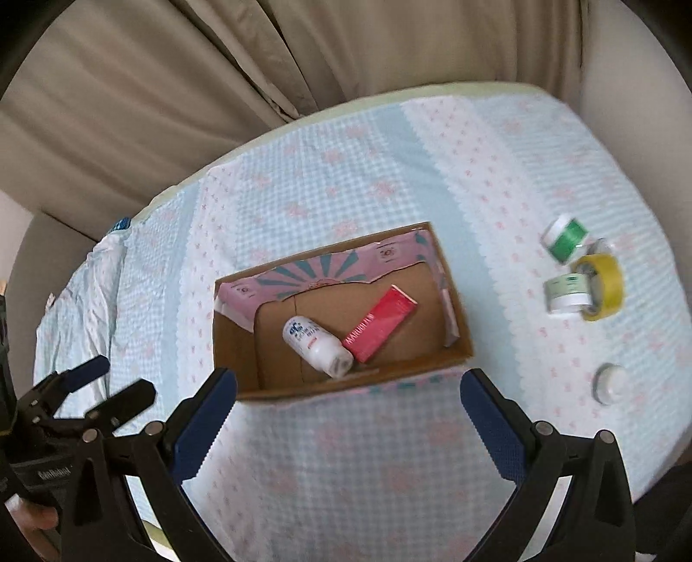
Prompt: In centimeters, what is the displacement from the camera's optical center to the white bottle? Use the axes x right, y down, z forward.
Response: (-3.5, 5.8, 32.3)

